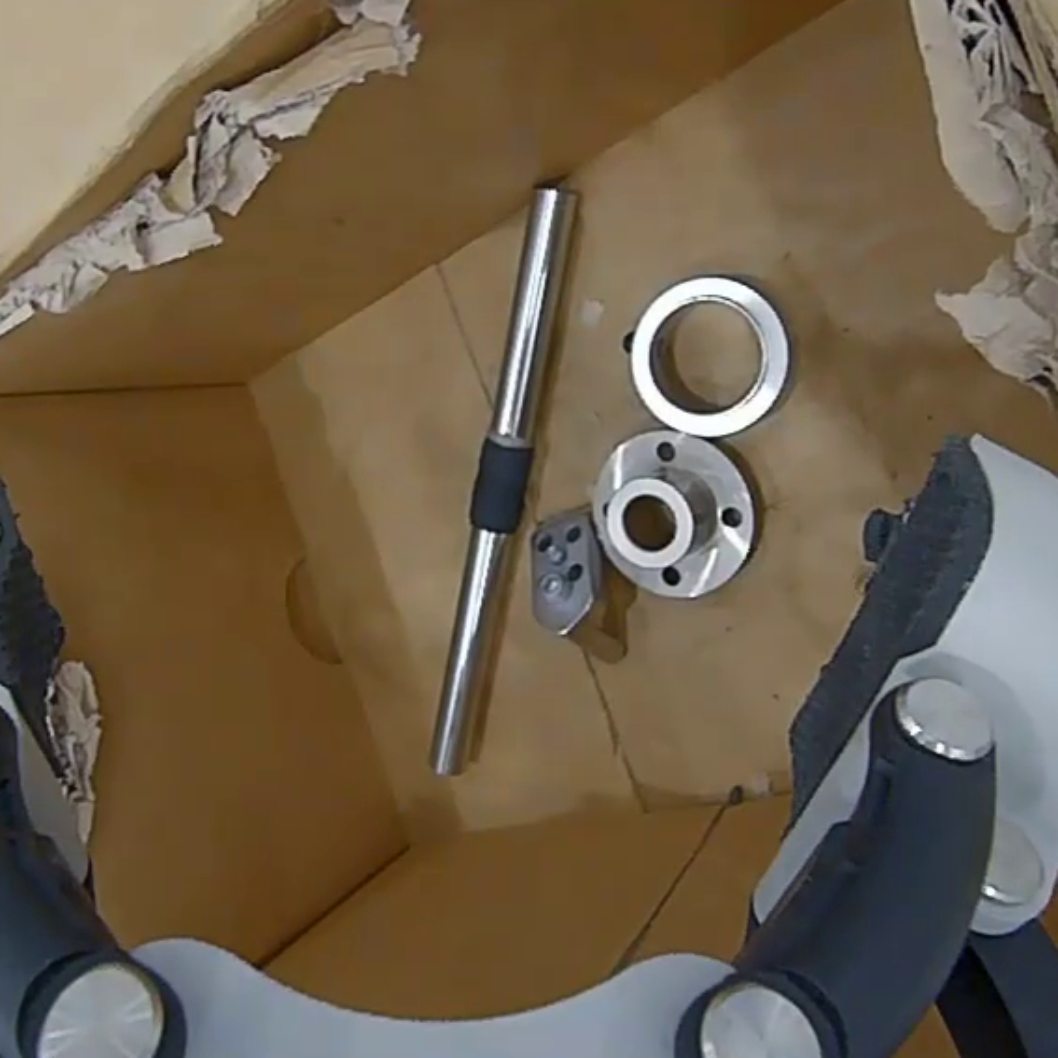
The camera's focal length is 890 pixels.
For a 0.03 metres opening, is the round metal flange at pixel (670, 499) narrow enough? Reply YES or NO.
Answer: NO.
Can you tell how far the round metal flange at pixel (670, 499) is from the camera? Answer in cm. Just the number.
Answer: 27.9
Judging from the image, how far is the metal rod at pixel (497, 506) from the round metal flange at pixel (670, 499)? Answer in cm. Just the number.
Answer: 6.9
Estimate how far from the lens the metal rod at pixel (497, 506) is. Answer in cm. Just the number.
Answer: 32.2
